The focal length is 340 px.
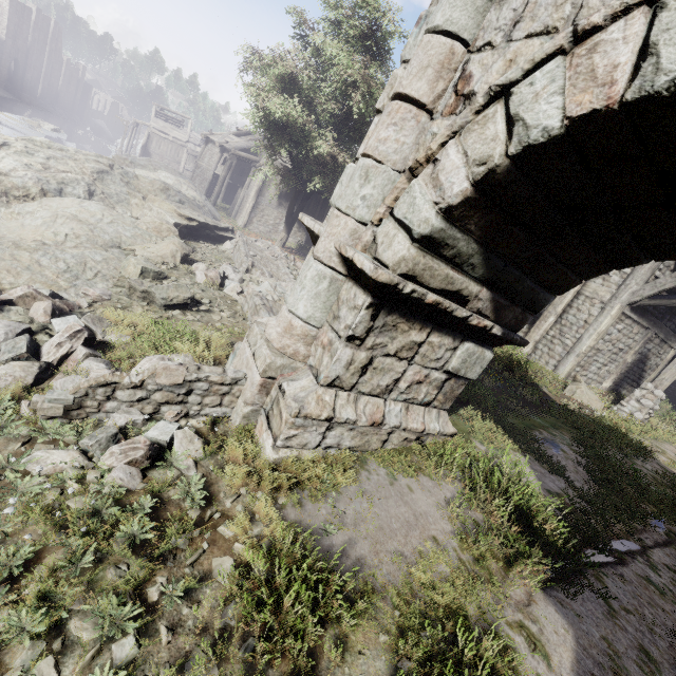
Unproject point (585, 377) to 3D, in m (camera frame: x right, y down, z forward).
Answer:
(9.30, 1.49, 12.70)

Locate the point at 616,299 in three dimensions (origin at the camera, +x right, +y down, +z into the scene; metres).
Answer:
(9.46, -1.31, 11.49)

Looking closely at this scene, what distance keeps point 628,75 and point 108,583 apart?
4.95 metres

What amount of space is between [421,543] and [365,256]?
3130 millimetres

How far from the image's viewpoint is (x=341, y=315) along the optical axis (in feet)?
13.1

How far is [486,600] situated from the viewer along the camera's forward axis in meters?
3.24

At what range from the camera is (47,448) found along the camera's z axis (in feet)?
11.2

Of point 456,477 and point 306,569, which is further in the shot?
point 456,477

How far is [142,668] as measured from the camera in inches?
86.5

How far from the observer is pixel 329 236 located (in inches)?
157

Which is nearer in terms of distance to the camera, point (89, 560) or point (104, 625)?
point (104, 625)

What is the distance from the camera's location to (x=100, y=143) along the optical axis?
6366 cm

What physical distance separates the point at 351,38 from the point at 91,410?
1910cm

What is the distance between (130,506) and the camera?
313cm

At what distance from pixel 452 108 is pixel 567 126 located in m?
1.34

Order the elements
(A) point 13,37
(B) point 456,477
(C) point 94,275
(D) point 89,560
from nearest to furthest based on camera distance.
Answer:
(D) point 89,560 → (B) point 456,477 → (C) point 94,275 → (A) point 13,37

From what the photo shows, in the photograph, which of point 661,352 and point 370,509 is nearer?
point 370,509

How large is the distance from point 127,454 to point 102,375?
102 cm

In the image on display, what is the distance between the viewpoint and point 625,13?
2.14 m

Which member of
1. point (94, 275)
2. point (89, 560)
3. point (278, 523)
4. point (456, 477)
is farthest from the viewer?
point (94, 275)

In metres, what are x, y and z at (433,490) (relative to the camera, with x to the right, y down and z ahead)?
(1.22, 1.94, 4.30)

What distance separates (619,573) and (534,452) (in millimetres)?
1886

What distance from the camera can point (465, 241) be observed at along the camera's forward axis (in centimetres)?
339
